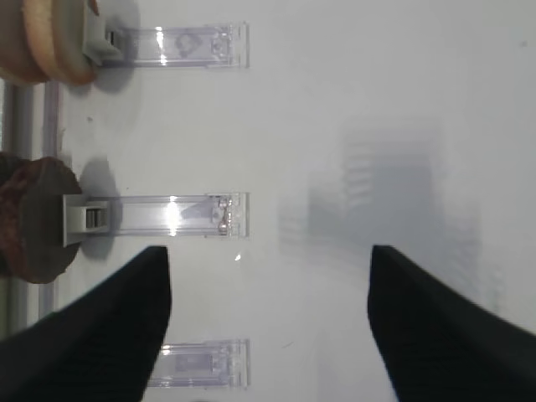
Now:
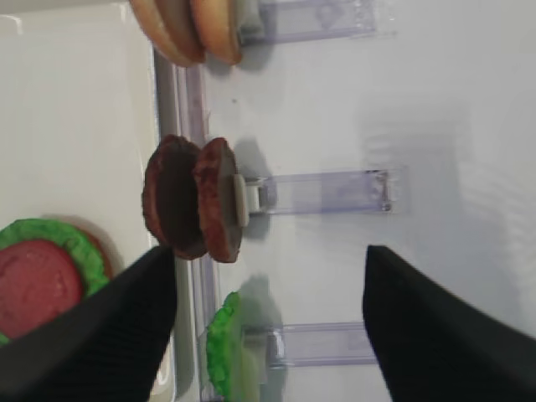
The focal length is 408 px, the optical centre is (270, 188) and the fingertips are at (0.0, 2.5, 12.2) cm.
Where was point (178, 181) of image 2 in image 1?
out of view
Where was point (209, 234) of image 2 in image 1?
[9, 254]
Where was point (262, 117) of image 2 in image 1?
[115, 137]
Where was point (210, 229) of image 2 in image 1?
[9, 249]
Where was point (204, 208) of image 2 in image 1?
[3, 229]
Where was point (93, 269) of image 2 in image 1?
out of view
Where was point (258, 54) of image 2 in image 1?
[117, 76]
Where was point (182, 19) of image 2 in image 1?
[14, 41]
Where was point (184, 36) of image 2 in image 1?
[17, 56]
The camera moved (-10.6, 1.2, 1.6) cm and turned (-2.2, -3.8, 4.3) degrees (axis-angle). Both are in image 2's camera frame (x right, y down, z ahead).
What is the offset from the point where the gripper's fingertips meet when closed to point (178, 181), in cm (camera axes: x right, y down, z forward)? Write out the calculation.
Same point in image 1: out of view, so can't triangulate
Depth by eye ~ 27.9 cm
Right of the camera = (x - centre x) * depth / focal length = (178 - 270) * 27.9 / 408 = -6.3 cm
Down from the camera = (y - centre y) * depth / focal length = (181 - 188) * 27.9 / 408 = -0.5 cm
From the fingertips = (right, down, depth) - fingertips = (-6.3, -0.5, 27.9) - (0.0, 2.5, 12.2) = (-6.3, -3.0, 15.7) cm
Would the fingertips close on that exact spot? no
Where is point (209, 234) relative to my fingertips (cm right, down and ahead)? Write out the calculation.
Same point in image 1: (9, 254)
Lens distortion: small
Corrected for the turn = (9, 254) rotated by (2.2, 3.8, -4.3) degrees = (52, 253)
Parallax in x = 52 - 209 = -157 px
Pixels from centre = 52 - 270 = -218 px
Depth = (focal length * move right - pixels from centre * move ahead) / parallax = (408 * (-10.6) - (-218) * 1.6) / (-157) = (-4324.8 - (-348.8)) / (-157) = -3976 / (-157) = 25.3 cm
Right of the camera = (x - centre x) * depth / focal length = (209 - 270) * 25.3 / 408 = -3.8 cm
Down from the camera = (y - centre y) * depth / focal length = (234 - 188) * 25.3 / 408 = 2.9 cm
From the fingertips = (right, down, depth) - fingertips = (-3.8, 2.9, 25.3) - (0.0, 2.5, 12.2) = (-3.8, 0.4, 13.1) cm
Would the fingertips close on that exact spot? no
